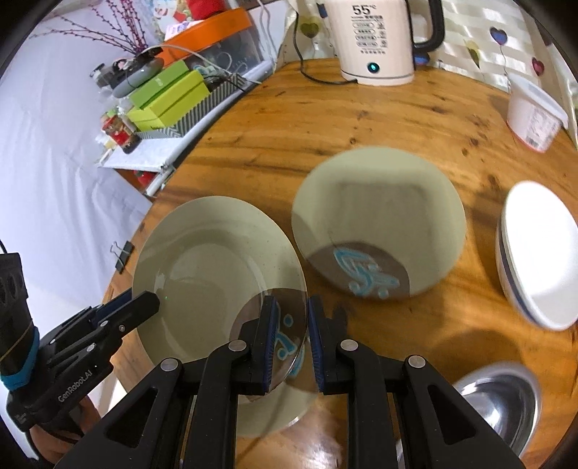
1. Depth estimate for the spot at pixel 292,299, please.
Depth: 12.6 centimeters.
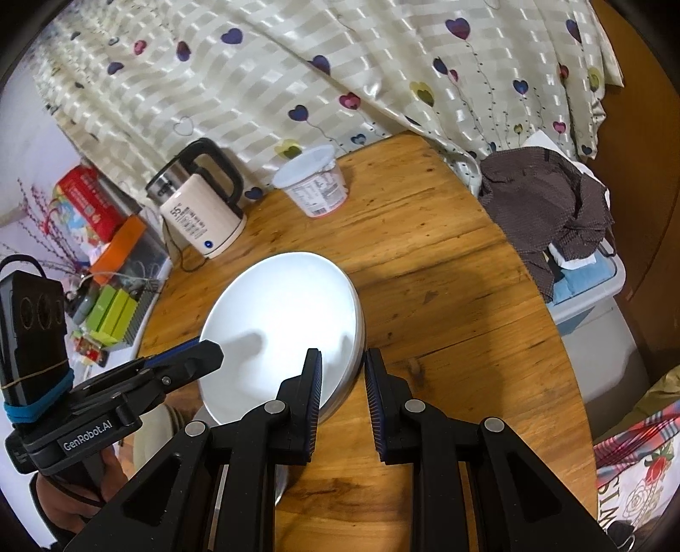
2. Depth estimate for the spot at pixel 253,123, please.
Depth: 52.8 centimeters.
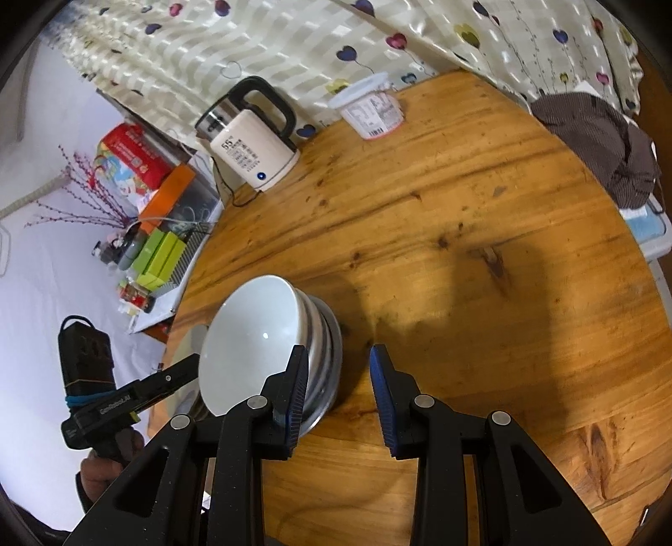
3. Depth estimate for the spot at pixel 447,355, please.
Depth: 15.9 centimeters.
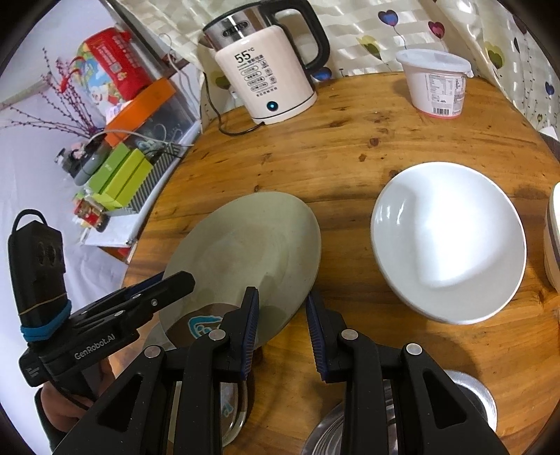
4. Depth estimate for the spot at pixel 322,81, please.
Depth: 40.8 centimeters.
